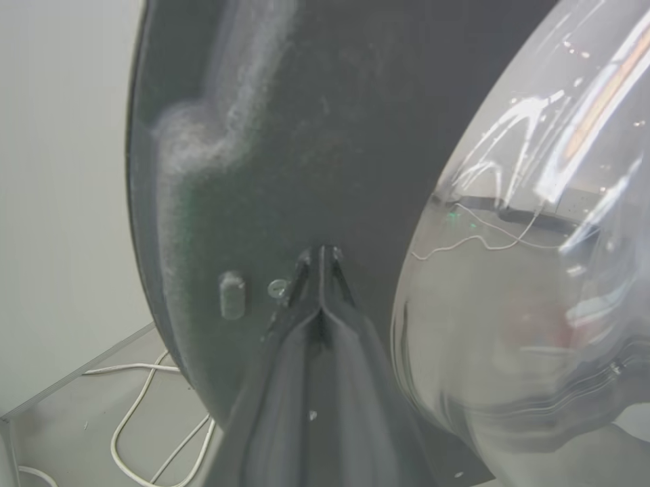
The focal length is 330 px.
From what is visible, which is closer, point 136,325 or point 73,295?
point 73,295

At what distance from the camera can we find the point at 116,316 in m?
0.735

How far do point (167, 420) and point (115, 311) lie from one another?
25.5 centimetres

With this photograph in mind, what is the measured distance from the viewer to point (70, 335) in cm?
67.1

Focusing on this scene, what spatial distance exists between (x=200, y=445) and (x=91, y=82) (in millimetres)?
646

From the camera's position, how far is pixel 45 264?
0.582 meters

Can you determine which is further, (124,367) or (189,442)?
(124,367)

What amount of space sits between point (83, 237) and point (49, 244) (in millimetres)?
52

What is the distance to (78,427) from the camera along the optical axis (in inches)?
26.19

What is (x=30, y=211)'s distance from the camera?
53.1 cm

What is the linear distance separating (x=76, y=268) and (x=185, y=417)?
35.6 centimetres

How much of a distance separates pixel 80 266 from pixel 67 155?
213 mm

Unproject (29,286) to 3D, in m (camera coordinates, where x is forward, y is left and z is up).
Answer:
(0.577, 0.515, -0.075)

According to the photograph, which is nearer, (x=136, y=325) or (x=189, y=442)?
(x=189, y=442)

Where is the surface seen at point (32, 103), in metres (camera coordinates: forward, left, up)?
(0.472, 0.428, 0.204)

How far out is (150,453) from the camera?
615mm

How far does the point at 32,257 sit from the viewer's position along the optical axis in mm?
561

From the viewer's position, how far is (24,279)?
0.565m

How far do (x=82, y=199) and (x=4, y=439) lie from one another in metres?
0.454

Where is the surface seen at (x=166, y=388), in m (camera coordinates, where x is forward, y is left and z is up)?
(0.727, 0.341, -0.313)

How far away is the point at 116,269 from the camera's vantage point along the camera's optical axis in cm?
68.6
